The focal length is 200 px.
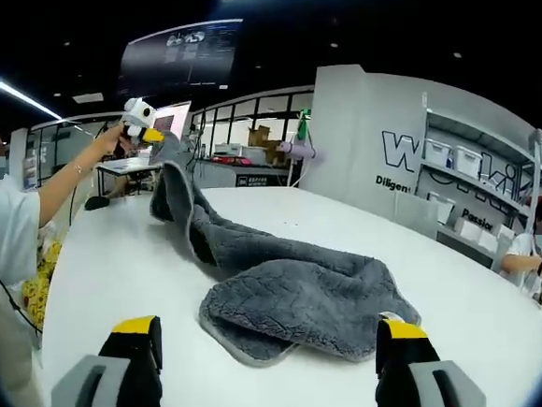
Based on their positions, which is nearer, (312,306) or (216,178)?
(312,306)

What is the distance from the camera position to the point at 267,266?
236 mm

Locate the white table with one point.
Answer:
(493, 313)

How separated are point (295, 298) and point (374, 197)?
8.194 feet

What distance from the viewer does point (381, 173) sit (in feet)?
7.315

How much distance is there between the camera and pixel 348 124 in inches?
99.05

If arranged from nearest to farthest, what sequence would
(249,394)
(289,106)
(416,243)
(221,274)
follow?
(249,394), (221,274), (416,243), (289,106)

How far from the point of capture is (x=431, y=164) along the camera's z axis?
4.519ft

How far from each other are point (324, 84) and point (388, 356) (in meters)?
3.431

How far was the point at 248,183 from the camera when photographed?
2.469m

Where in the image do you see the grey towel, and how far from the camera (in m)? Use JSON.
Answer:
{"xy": [288, 285], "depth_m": 0.218}

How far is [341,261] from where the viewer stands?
30.3 cm

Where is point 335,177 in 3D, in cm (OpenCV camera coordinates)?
(92.5, -38.8, 269.5)

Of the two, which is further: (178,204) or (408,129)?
(408,129)

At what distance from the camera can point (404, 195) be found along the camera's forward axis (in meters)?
1.236

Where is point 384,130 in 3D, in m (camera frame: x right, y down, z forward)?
(1.480, -1.002, 2.156)

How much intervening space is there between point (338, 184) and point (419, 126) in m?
1.439

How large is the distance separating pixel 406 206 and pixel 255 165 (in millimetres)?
1879

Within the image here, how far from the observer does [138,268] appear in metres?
0.252
